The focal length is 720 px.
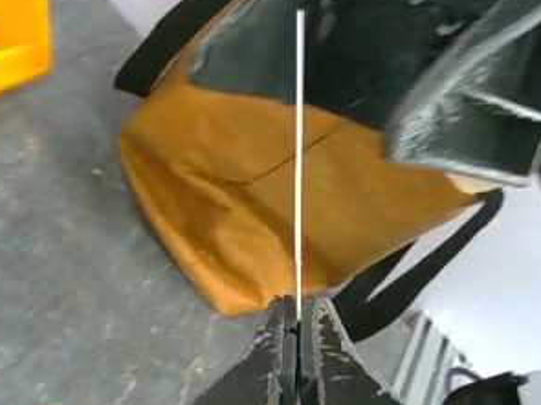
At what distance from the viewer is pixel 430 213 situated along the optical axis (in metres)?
0.511

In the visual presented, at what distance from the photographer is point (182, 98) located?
1.813ft

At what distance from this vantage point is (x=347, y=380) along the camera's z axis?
9.7 cm

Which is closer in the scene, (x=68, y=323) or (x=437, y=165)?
(x=437, y=165)

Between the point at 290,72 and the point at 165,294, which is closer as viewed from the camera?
the point at 290,72

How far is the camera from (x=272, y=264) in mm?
600

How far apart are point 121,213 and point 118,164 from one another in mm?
58

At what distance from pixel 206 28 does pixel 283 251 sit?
0.190m

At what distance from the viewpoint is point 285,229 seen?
0.587 m

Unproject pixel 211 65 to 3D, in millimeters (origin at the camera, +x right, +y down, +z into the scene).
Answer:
(-18, -42, 225)

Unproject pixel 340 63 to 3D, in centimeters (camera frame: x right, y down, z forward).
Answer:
(2.7, -5.4, 28.2)

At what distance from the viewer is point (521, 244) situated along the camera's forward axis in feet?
2.562

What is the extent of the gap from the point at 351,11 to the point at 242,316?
0.371 meters

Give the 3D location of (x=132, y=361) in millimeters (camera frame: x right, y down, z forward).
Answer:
(-93, 109, 492)

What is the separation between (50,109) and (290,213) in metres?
0.221

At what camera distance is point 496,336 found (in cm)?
82.7

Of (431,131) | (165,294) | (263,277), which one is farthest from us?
(263,277)

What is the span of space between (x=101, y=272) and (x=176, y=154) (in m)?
0.106

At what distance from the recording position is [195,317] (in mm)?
566

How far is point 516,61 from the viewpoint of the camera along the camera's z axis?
0.234m

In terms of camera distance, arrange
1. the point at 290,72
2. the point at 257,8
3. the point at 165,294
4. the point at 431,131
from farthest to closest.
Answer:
the point at 165,294 > the point at 290,72 > the point at 257,8 > the point at 431,131

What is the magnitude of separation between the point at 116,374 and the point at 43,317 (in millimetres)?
60

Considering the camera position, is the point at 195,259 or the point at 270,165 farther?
the point at 195,259
